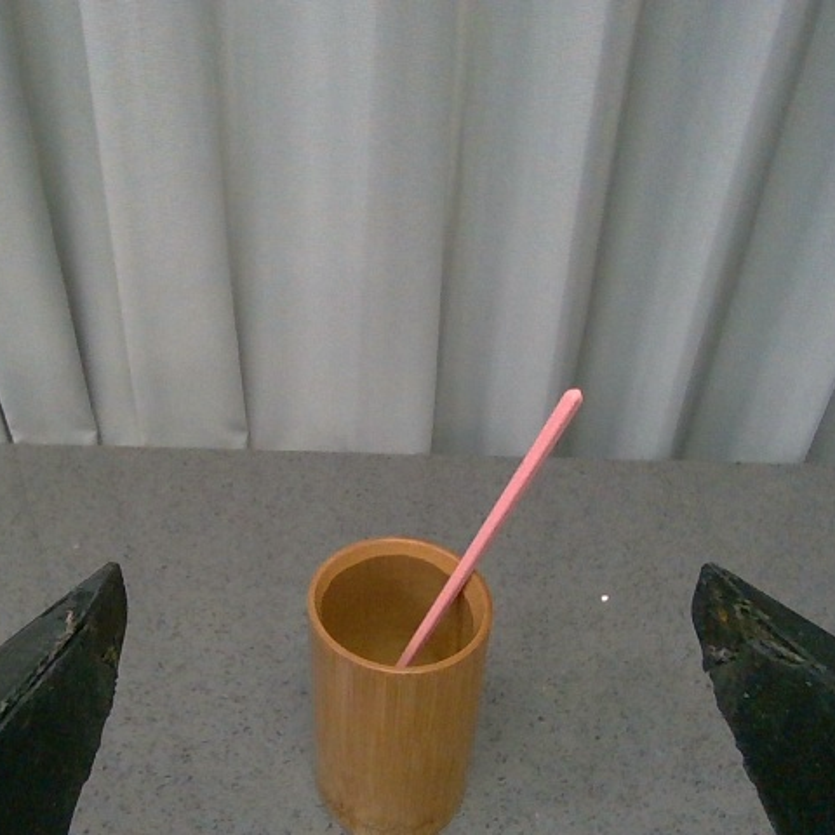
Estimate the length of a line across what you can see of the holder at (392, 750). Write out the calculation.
Real span ≈ 7.4 cm
Opposite edges: (313, 686), (480, 686)
Span in the image = 480 - 313 = 167 px
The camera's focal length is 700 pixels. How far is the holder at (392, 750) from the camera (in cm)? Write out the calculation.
Distance from the camera = focal length * real span / span in the image = 700 * 7.4 / 167 = 31.0 cm
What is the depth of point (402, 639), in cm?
35.6
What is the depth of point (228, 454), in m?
0.631
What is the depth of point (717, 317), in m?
0.610
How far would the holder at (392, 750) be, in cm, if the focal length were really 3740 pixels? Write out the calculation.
Distance from the camera = focal length * real span / span in the image = 3740 * 7.4 / 167 = 165.7 cm
